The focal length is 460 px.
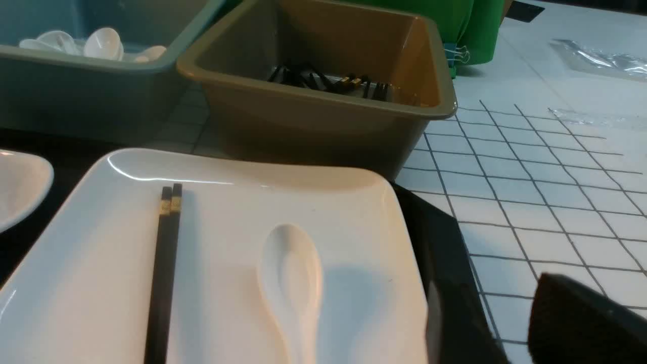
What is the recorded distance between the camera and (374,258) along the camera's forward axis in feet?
1.04

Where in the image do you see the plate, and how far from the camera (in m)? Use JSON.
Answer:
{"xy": [222, 263], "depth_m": 0.297}

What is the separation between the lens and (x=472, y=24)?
614mm

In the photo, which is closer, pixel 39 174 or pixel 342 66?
pixel 39 174

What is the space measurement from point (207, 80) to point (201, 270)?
14.5 centimetres

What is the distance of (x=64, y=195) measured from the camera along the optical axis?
13.34 inches

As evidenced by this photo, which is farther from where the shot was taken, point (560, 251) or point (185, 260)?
point (560, 251)

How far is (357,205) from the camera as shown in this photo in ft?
1.18

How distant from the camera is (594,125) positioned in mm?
573

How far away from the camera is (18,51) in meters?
0.34

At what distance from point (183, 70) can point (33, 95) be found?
0.13 metres

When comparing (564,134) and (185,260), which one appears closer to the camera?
(185,260)

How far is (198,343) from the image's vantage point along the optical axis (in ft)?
0.81

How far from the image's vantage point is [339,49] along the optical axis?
1.921 ft

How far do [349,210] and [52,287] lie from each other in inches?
7.89

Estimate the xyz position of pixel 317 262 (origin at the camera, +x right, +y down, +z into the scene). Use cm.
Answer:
(-1.1, 4.8, 30.4)

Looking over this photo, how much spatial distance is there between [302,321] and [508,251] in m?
0.18

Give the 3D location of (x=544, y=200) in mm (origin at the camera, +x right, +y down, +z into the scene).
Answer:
(192, 9, 419)
